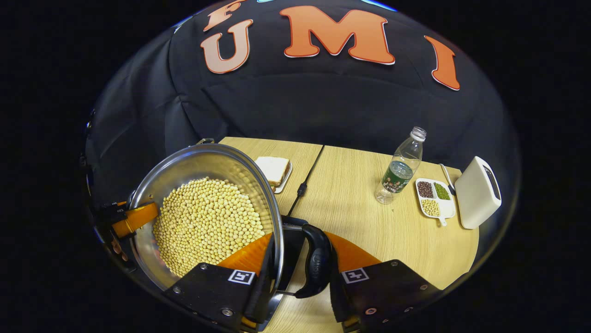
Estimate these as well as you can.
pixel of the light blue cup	No light blue cup in this image.
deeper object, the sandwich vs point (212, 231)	sandwich
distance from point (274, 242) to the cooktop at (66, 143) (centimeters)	Not in this picture.
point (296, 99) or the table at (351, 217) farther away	point (296, 99)
